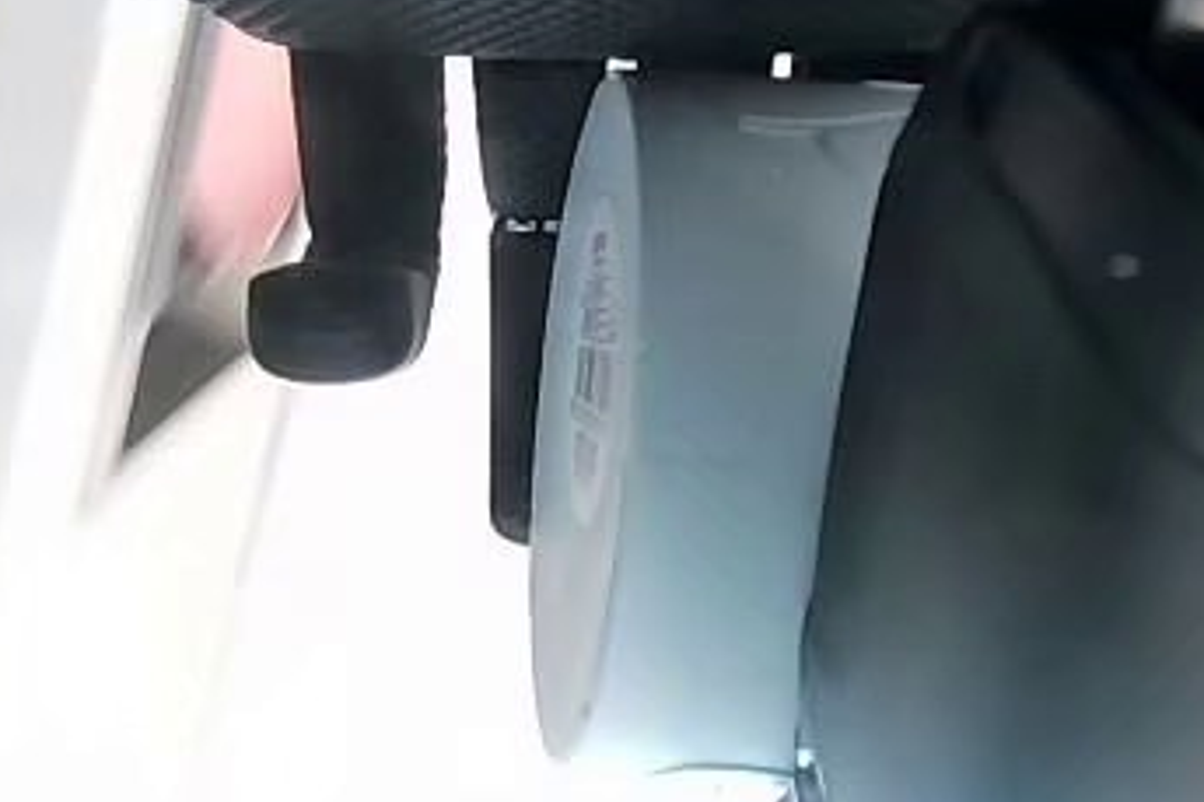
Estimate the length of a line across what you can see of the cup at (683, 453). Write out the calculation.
True span: about 5.8 cm
Endpoints: (626, 763), (754, 78)
Span in pixels = sqrt((754 - 626)^2 + (763 - 78)^2) = 697 px
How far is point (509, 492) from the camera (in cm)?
14.9
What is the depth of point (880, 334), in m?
0.067
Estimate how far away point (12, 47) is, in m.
0.317
